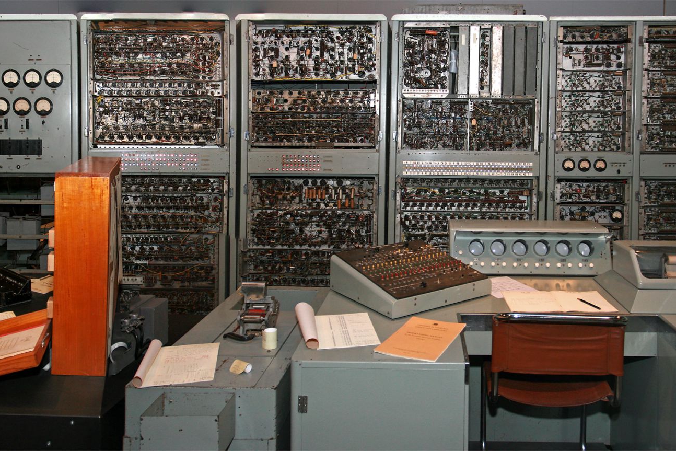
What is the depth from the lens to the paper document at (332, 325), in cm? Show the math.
Edge pixels: (298, 324), (373, 324)
True span parallel to the image plane ≈ 25.5 cm
Apparent span = 373 − 298 = 75 px
Focal length ≈ 610 px
Distance = focal length × true span ÷ apparent span = 610 × 25.5 ÷ 75 = 207.4 cm
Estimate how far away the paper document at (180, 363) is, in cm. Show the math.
Edge pixels: (138, 365), (216, 369)
True span parallel to the image plane ≈ 24.0 cm
Apparent span = √((216 − 138)² + (369 − 365)²) = 78 px
Distance = focal length × true span ÷ apparent span = 610 × 24.0 ÷ 78 = 187.7 cm
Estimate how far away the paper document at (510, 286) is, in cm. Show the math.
Edge pixels: (490, 292), (537, 290)
True span parallel to the image plane ≈ 20.8 cm
Apparent span = √((537 − 490)² + (292 − 290)²) = 47 px
Distance = focal length × true span ÷ apparent span = 610 × 20.8 ÷ 47 = 270.0 cm
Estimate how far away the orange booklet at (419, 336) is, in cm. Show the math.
Edge pixels: (374, 350), (465, 324)
True span parallel to the image plane ≈ 31.0 cm
Apparent span = √((465 − 374)² + (350 − 324)²) = 95 px
Distance = focal length × true span ÷ apparent span = 610 × 31.0 ÷ 95 = 199.1 cm
